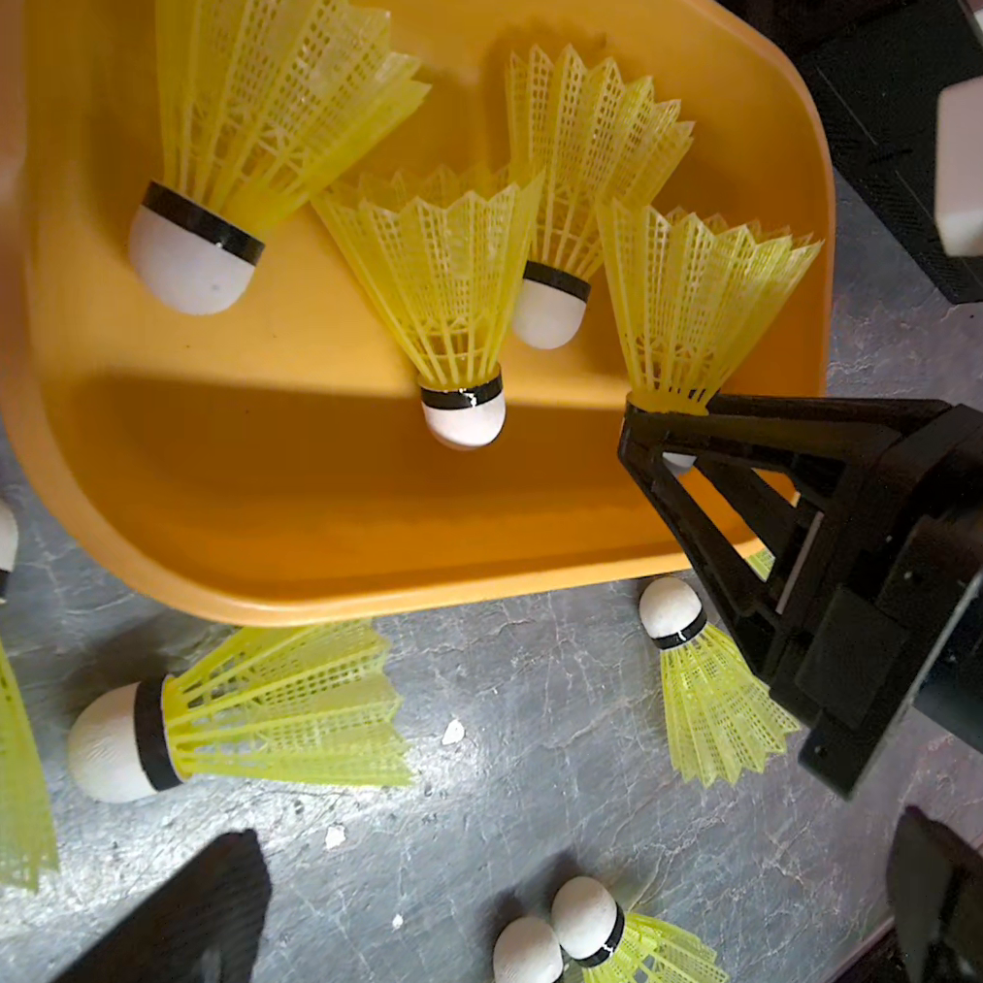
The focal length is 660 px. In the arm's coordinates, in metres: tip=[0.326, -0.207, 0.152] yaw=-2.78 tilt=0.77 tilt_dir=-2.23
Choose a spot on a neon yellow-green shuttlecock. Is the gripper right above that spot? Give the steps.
Neon yellow-green shuttlecock: at (280, 708)
Where the gripper would land: (359, 682)
Gap right in the image ≈ -0.015 m
Gap up in the image ≈ -0.007 m
Image right, in the arm's axes = (cos(yaw), sin(yaw)) = (cos(-2.78), sin(-2.78)) = (-0.935, -0.354)
Image up, in the arm's axes = (-sin(yaw), cos(yaw)) = (0.354, -0.935)
Move = gap right × image right + gap up × image up = -0.015 × (-0.935, -0.354) + (-0.007) × (0.354, -0.935) = (0.012, 0.012) m
New position = tip + move = (0.326, -0.207) + (0.012, 0.012) = (0.338, -0.195) m
Length of the move = √(0.012² + 0.012²) = 0.017 m
Lined up (within 0.02 m)? 0.017 < 0.02, so yes
